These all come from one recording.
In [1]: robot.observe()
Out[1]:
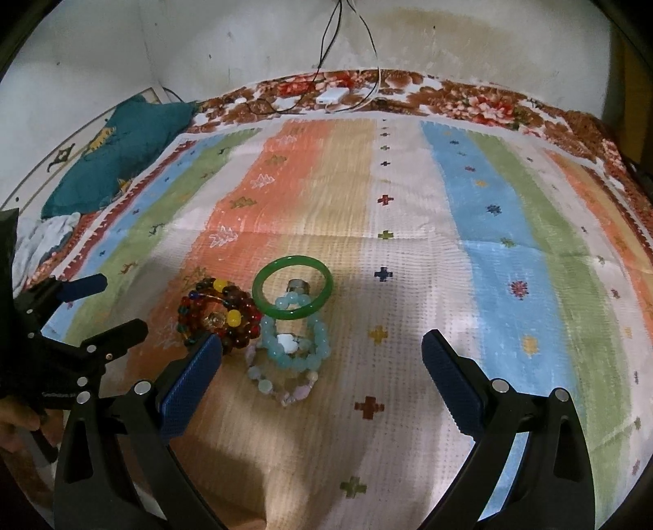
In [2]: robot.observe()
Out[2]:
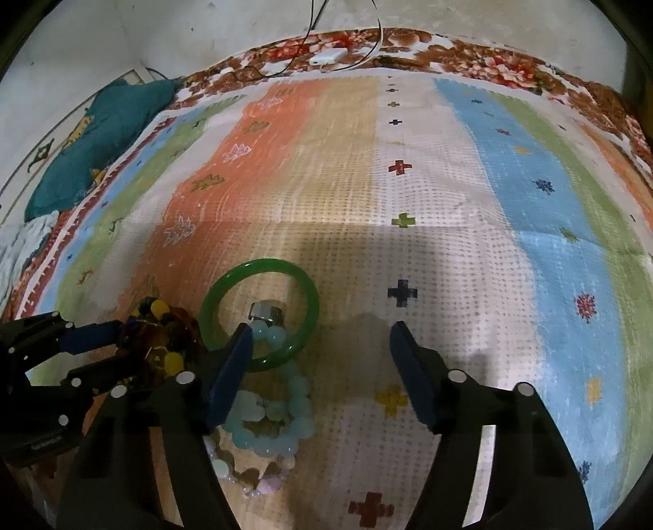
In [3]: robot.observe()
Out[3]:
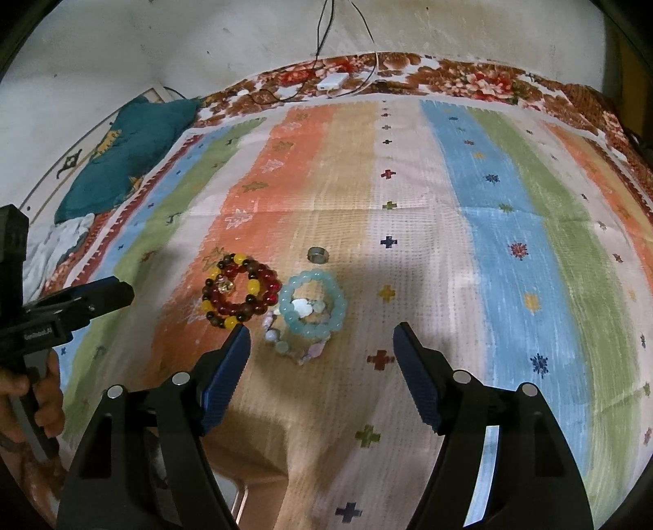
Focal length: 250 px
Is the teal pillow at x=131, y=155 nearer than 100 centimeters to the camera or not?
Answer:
yes
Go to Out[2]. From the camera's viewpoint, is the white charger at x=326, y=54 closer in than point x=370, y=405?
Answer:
no
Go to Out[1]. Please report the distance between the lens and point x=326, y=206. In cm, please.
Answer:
30.4 centimeters
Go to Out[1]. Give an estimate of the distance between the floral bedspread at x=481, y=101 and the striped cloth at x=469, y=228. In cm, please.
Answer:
62.5 centimeters
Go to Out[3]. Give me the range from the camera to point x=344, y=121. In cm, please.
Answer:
44.1 centimeters
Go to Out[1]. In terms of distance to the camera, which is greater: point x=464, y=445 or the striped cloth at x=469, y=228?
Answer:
the striped cloth at x=469, y=228
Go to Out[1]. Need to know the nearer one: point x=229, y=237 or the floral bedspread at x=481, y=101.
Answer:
point x=229, y=237
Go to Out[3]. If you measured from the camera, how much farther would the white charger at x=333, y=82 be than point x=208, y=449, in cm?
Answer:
47.8 centimeters
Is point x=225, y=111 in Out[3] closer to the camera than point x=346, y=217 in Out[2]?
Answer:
no
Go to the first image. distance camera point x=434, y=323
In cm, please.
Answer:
18.4 centimeters
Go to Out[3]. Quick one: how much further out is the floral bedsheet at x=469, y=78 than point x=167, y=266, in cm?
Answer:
21.4 centimeters
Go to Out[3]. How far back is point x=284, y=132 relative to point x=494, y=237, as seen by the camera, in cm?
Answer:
24.5 centimeters
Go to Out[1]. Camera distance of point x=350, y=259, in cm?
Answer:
24.1 centimeters
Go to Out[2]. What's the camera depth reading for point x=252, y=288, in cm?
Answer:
15.3 centimeters
